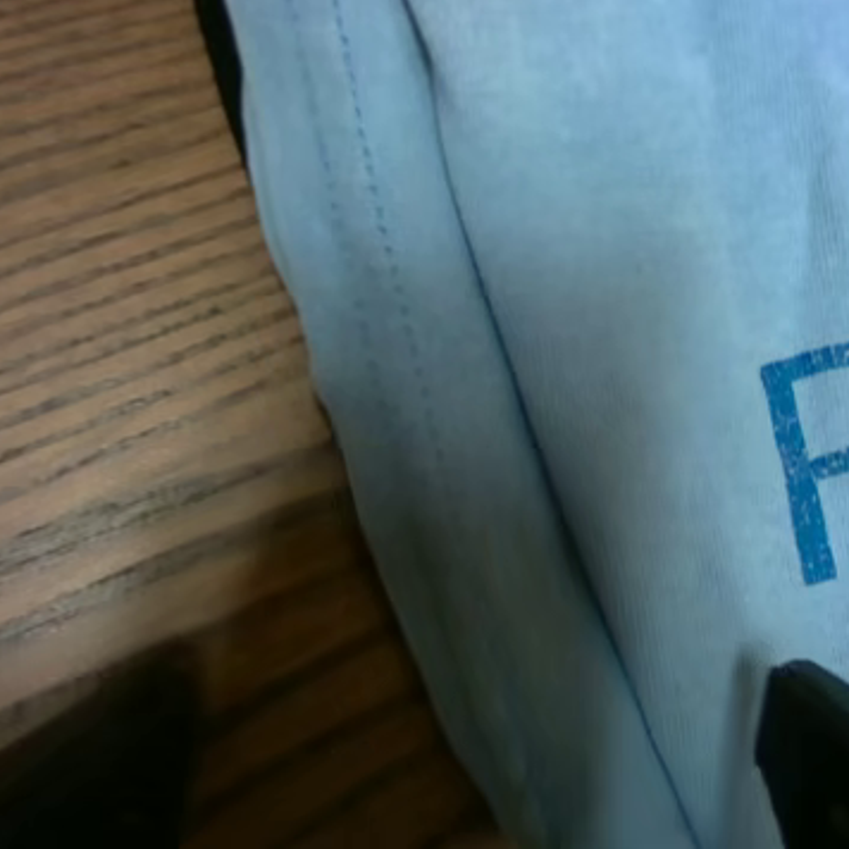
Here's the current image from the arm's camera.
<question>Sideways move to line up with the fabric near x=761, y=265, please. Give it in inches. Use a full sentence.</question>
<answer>Lining my fingers up with the fabric near x=761, y=265 takes a sideways move of 1.6 in right.</answer>
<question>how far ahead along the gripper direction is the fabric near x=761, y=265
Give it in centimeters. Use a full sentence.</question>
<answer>The approach-axis offset between the TCP and the fabric near x=761, y=265 is 3.9 cm.</answer>
